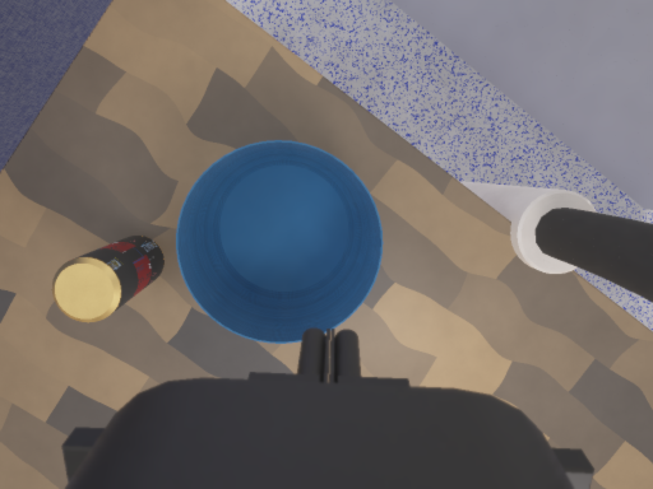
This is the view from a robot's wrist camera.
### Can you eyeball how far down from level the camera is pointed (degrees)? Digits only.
81

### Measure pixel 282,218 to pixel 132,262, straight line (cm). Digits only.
15.7

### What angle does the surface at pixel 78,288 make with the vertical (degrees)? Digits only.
90

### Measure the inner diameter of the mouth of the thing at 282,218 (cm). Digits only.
17.0

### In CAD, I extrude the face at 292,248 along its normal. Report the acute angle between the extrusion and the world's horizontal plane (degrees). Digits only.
90

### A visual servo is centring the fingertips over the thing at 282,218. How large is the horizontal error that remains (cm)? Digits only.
2.7

